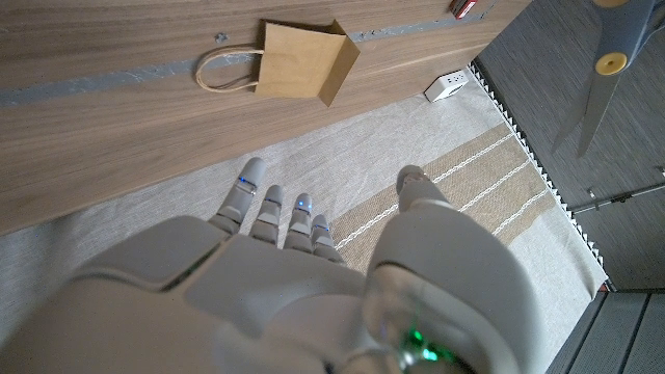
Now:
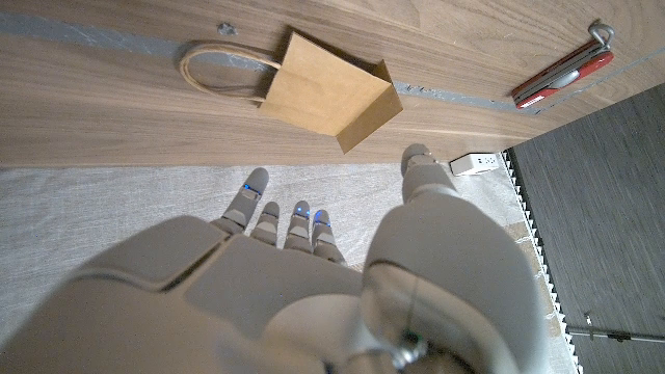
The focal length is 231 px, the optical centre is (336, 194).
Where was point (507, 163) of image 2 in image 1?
[477, 74]
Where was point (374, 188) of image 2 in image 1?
[363, 135]
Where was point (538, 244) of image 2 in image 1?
[521, 137]
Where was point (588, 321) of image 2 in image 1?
[592, 195]
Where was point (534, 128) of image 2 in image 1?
[487, 32]
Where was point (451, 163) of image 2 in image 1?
[425, 92]
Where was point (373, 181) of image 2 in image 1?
[361, 130]
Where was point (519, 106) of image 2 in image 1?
[458, 17]
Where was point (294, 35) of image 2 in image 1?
[267, 24]
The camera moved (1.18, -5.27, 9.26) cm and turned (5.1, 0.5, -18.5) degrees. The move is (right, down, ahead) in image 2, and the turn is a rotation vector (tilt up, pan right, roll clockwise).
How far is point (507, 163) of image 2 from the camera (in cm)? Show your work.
In image 1: (477, 74)
Lens distortion: small, but non-square pixels can throw off triangulation
Depth ≈ 89.4 cm
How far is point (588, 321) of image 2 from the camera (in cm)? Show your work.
In image 1: (592, 195)
Lens distortion: small, but non-square pixels can throw off triangulation
Depth ≈ 153.6 cm
